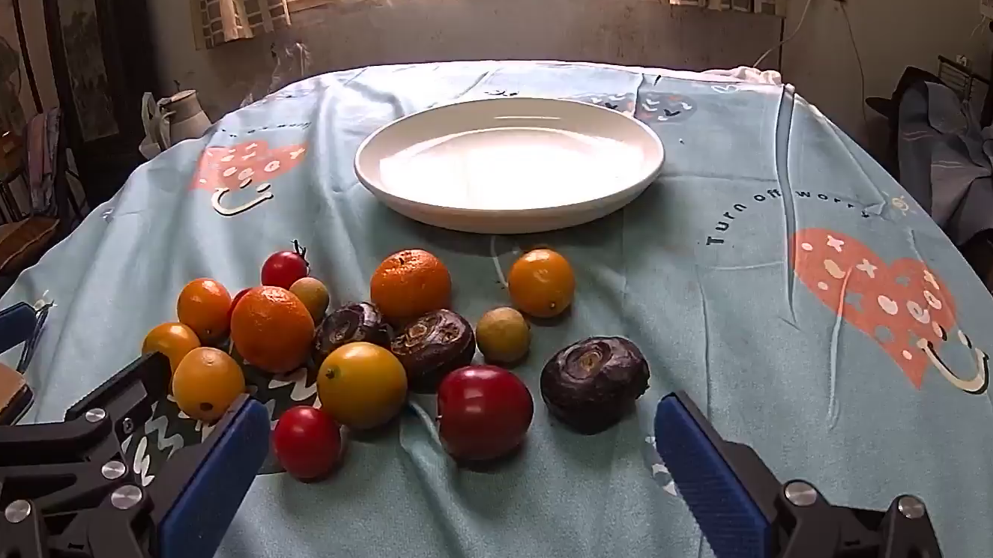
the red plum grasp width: 3.6 cm
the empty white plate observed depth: 39.5 cm
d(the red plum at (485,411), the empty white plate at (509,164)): 27.0 cm
